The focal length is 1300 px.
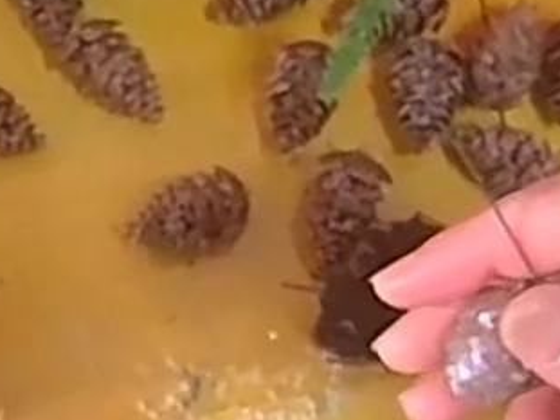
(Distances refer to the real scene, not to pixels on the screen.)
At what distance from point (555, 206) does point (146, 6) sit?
216 millimetres

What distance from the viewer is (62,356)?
14.88 inches

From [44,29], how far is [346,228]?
110 mm

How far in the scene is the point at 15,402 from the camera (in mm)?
371

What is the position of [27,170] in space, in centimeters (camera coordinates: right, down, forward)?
(-7.8, -1.2, 39.7)

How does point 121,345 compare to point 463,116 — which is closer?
point 121,345

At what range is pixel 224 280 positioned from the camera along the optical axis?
0.390 metres

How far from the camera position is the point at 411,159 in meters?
0.415

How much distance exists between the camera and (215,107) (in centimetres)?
40.8

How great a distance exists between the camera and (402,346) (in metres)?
0.274

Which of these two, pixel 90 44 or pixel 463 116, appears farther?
pixel 463 116

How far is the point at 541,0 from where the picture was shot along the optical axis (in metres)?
0.433

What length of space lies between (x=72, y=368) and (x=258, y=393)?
0.180 ft

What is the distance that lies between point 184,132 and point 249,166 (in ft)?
0.077

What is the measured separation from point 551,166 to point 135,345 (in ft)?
0.449

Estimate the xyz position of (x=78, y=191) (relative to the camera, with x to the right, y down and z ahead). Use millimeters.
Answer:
(-62, -6, 396)

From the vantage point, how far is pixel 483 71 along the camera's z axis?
0.403 meters

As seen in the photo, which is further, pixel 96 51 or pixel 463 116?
pixel 463 116

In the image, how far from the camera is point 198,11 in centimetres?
41.9

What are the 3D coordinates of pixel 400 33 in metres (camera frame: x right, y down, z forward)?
(0.038, -0.055, 0.408)

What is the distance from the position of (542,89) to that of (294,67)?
82mm
